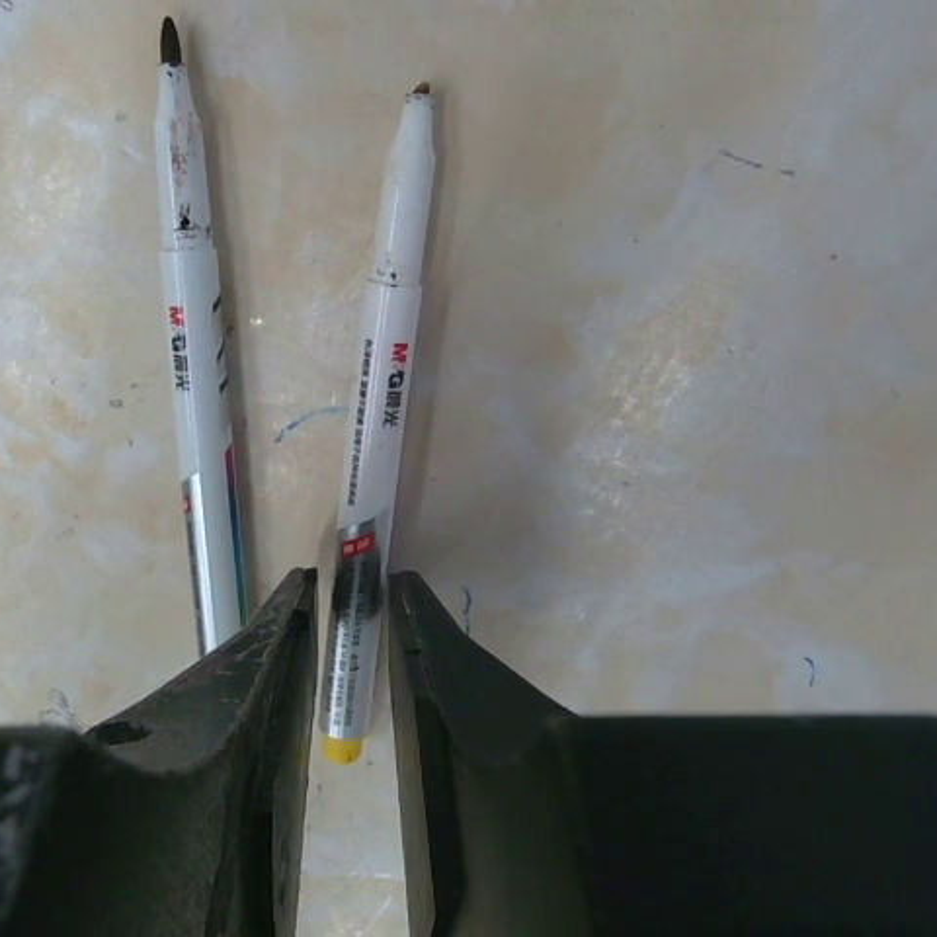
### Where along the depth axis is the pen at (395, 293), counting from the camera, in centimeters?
The camera is 13.2 centimeters from the pen at (395, 293).

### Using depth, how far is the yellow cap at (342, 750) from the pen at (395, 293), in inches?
About 3.7 inches.

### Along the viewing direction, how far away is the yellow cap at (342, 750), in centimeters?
Roughly 16.0 centimeters.

